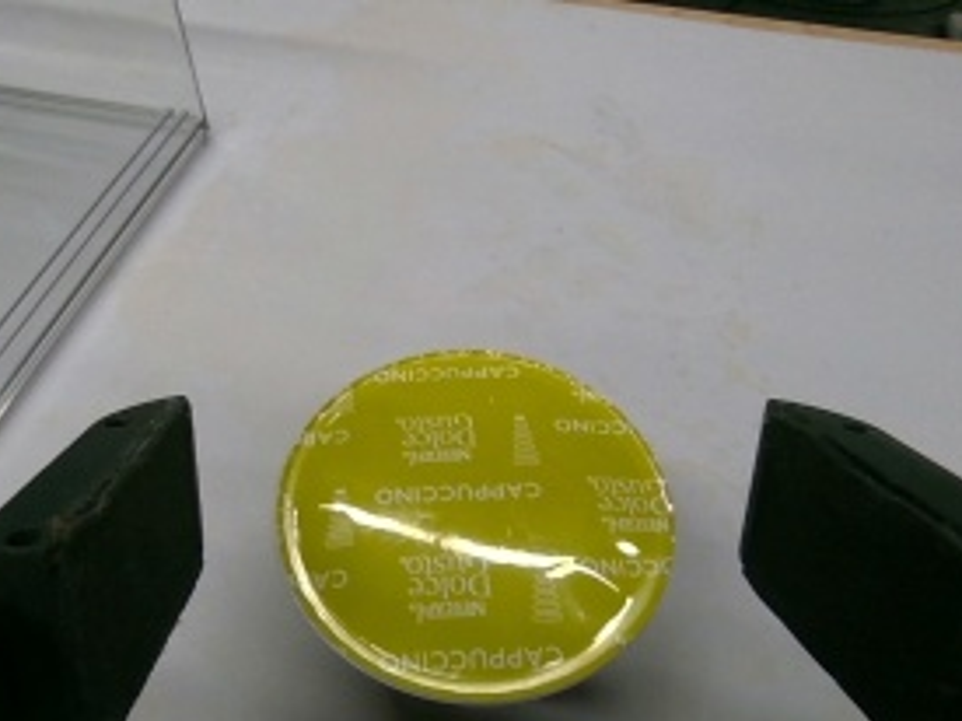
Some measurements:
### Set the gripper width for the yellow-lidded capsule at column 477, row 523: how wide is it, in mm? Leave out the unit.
52

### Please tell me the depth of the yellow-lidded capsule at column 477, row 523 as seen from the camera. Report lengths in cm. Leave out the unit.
10.0

